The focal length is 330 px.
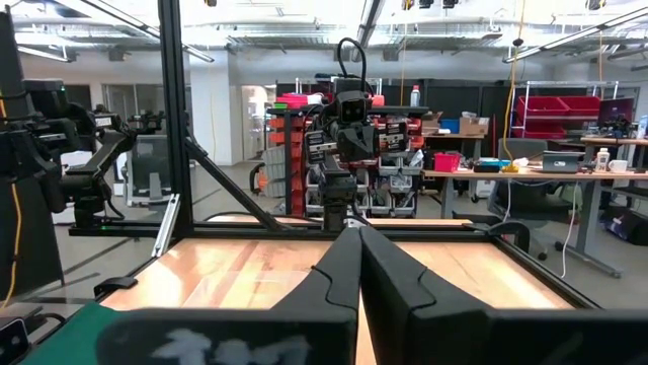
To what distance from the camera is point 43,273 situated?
2123 millimetres

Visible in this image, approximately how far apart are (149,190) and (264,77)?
2581 millimetres

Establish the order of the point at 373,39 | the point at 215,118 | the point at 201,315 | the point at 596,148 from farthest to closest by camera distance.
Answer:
1. the point at 215,118
2. the point at 373,39
3. the point at 596,148
4. the point at 201,315

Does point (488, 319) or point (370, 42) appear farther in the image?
point (370, 42)

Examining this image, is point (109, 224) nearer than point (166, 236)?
No

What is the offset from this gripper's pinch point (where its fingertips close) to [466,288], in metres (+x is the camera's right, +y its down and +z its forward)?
(0.221, 0.153, 0.432)

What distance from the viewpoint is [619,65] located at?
4347 millimetres

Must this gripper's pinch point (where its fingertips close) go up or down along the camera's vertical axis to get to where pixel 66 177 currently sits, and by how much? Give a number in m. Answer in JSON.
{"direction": "up", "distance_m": 0.033}

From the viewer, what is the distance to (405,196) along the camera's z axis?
237.8 centimetres

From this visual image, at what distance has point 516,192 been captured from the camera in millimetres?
2637

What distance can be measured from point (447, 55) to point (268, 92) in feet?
8.542

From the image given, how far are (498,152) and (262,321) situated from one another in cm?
302.7

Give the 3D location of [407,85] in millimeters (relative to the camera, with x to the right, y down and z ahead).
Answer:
(955, -1157, 3851)

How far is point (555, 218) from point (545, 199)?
0.192 metres

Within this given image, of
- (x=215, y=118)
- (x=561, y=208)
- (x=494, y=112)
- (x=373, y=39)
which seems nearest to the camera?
(x=561, y=208)

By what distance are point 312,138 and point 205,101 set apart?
197.10 inches

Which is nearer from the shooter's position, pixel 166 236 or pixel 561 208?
pixel 166 236

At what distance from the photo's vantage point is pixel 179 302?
0.493 m

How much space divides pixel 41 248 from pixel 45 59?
385.6 cm

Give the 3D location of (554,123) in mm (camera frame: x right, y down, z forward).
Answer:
(2686, -720, 3840)

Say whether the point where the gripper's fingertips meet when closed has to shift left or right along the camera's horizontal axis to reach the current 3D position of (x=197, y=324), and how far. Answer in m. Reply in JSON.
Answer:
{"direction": "left", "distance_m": 0.024}

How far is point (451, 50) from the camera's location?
4419 mm

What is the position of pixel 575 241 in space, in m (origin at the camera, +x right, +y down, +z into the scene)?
(2.214, 0.508, 2.893)

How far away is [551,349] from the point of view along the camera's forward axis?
0.117ft

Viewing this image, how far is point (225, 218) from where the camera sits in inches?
34.30

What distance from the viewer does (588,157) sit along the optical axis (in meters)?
2.676

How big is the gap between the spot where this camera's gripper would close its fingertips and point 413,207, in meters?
2.381
